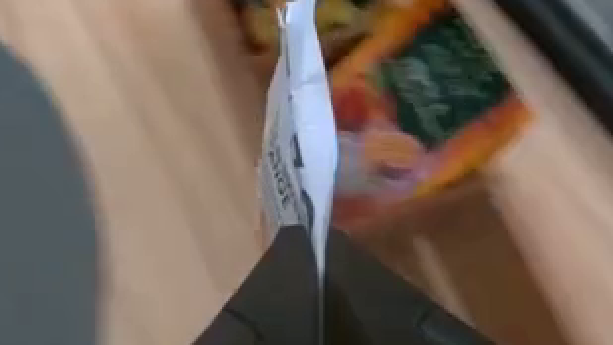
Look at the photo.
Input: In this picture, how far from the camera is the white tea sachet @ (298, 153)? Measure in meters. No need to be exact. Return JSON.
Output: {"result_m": 0.11}
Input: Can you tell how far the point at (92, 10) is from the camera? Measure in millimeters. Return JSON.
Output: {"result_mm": 315}
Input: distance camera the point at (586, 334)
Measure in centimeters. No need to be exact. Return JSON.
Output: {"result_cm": 27}
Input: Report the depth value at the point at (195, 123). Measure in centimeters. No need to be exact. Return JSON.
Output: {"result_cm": 29}
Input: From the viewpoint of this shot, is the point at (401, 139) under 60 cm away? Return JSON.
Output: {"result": true}
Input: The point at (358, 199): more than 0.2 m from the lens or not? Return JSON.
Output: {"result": true}
